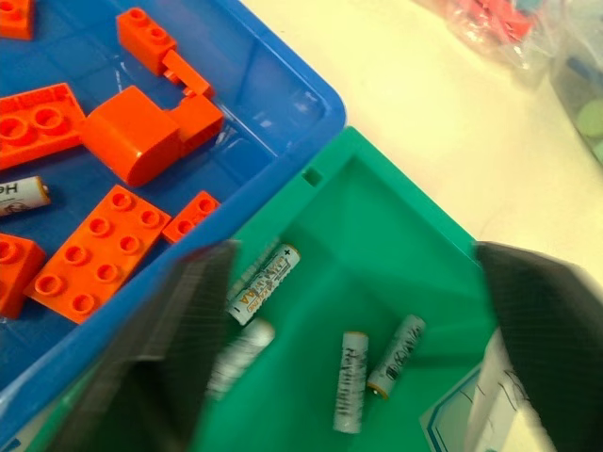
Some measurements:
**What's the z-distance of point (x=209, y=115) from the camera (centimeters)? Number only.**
20.7

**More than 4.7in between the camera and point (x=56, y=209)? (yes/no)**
Yes

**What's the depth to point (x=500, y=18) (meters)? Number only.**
0.328

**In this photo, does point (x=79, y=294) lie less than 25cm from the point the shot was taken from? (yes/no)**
Yes

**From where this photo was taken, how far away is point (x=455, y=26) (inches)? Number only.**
13.3

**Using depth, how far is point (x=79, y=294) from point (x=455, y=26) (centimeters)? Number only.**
36.7

